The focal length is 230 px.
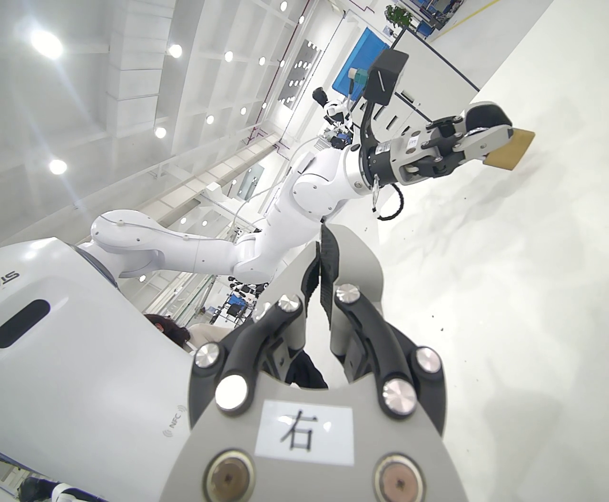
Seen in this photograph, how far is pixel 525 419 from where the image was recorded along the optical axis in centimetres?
13.2

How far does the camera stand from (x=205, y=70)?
3865 mm

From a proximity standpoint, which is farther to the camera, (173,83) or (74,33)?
(173,83)

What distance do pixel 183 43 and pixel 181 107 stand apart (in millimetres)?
974

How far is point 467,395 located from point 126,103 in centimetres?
440.4

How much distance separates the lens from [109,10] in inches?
87.73

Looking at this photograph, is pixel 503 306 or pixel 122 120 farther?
pixel 122 120

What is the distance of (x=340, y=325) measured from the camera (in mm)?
86

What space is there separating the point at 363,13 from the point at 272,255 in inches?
262.44

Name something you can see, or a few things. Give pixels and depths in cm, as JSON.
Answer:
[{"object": "brass lock", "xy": [510, 146], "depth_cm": 23.3}]

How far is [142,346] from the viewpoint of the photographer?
332mm

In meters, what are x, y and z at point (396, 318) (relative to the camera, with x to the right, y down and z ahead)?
(0.131, 0.111, 0.316)

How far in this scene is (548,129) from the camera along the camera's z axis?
0.234 metres

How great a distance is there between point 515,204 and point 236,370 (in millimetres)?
307

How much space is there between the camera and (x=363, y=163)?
1.020ft

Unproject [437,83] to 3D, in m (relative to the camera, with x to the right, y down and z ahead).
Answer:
(0.946, -1.096, 1.541)

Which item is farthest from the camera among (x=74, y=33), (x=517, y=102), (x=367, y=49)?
(x=74, y=33)

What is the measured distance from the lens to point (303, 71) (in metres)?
5.410
